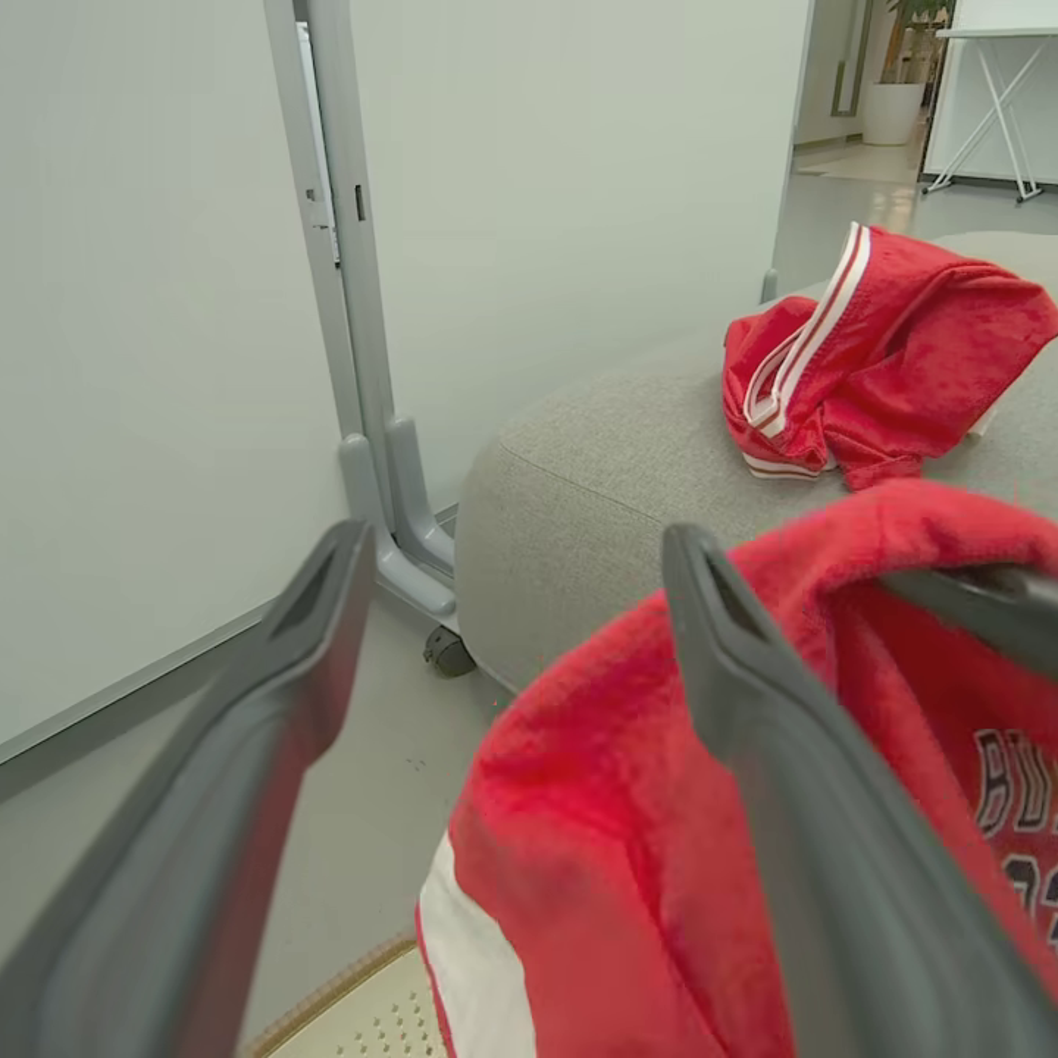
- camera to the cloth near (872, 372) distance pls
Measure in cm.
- roughly 45.0 centimetres
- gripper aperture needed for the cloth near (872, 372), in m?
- roughly 0.120 metres
